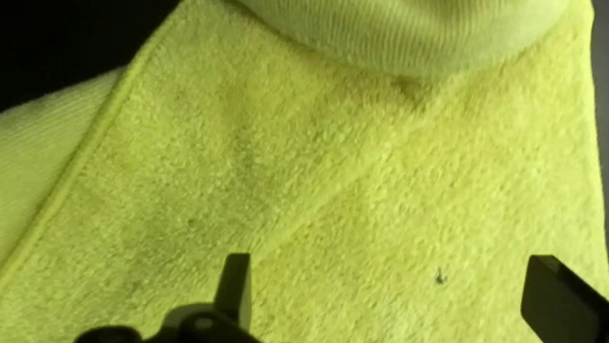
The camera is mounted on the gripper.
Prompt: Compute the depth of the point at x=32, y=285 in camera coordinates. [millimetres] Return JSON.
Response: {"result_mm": 203}

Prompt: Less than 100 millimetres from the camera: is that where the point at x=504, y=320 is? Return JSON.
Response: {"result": false}

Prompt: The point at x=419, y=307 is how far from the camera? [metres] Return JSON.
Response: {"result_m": 0.223}

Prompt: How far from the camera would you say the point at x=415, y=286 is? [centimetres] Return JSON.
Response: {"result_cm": 22.1}

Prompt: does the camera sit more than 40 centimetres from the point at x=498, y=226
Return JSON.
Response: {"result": false}

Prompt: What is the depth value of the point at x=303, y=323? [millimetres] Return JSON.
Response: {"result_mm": 219}

